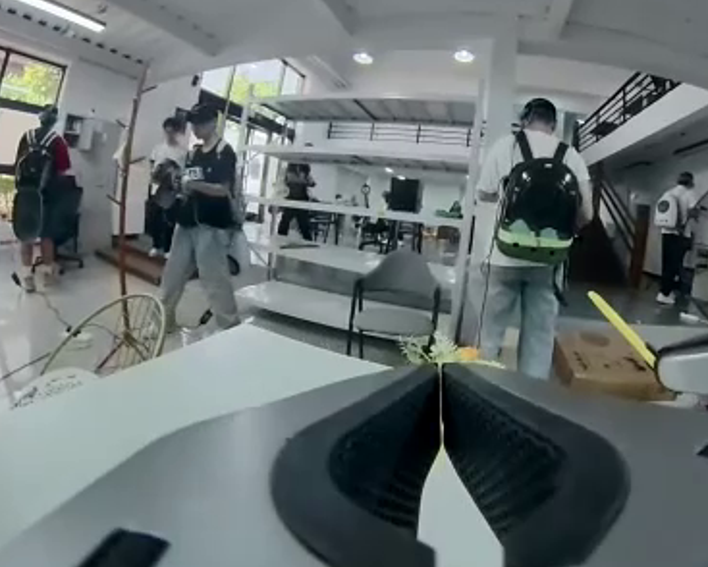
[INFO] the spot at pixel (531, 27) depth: 59.0in.
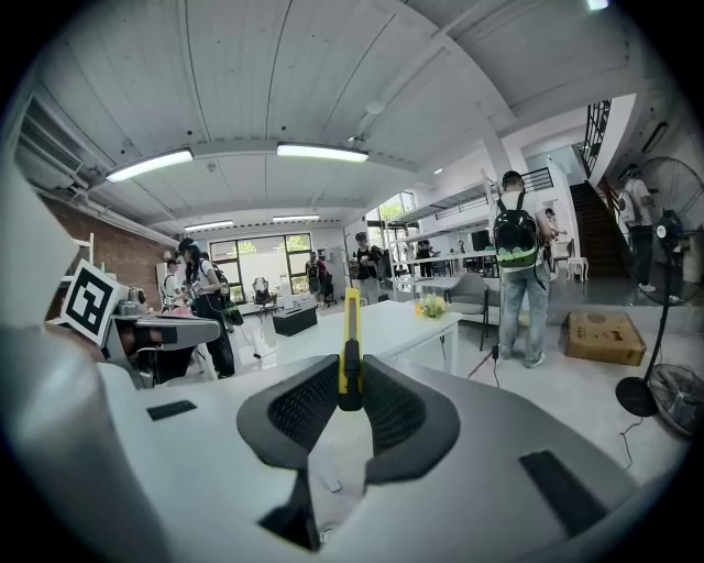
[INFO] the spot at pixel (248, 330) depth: 136.1in.
